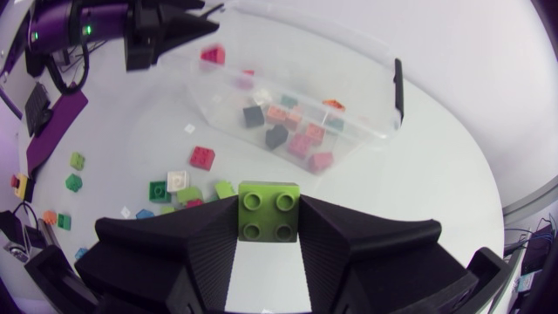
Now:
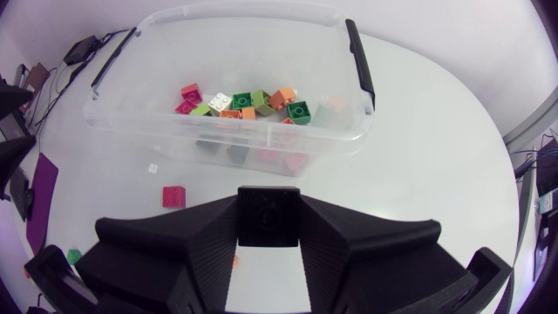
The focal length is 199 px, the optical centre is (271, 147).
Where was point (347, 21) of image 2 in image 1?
[396, 60]
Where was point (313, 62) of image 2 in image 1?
[358, 85]
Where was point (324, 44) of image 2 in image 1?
[372, 74]
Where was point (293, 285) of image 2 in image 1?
[282, 271]
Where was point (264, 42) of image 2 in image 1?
[325, 56]
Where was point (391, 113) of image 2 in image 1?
[409, 152]
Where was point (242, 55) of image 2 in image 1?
[303, 61]
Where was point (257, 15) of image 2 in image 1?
[327, 32]
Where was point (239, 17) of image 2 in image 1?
[312, 28]
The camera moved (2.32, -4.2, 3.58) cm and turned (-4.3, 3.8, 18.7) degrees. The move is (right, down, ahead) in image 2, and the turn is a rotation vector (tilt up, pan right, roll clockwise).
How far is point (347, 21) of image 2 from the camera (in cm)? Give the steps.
Same point in image 1: (396, 60)
Lens distortion: too large to triangulate
Estimated depth ~ 16.6 cm
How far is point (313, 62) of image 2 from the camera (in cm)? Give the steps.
Same point in image 1: (358, 85)
Lens distortion: too large to triangulate
Estimated depth ~ 26.0 cm
